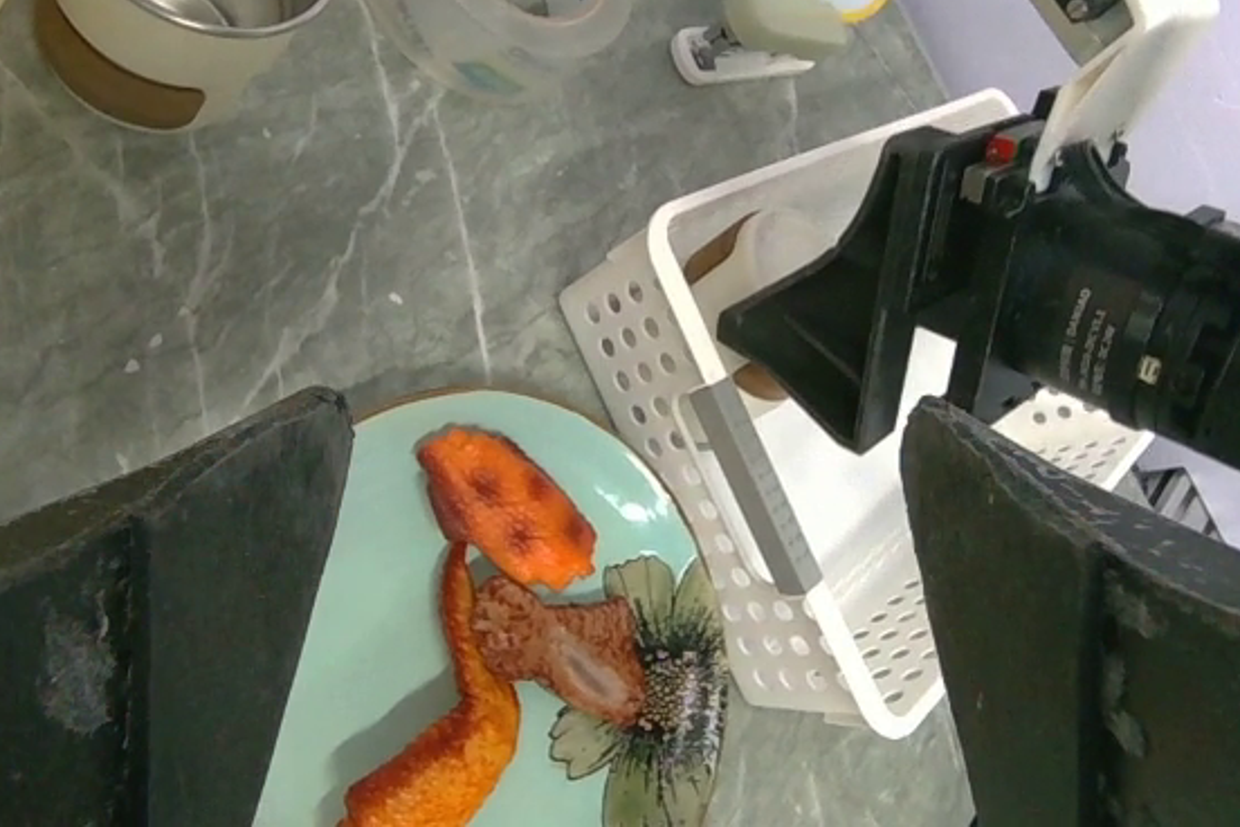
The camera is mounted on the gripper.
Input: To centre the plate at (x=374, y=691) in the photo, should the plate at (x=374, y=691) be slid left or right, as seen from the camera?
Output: right
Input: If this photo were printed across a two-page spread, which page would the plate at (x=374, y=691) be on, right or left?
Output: left
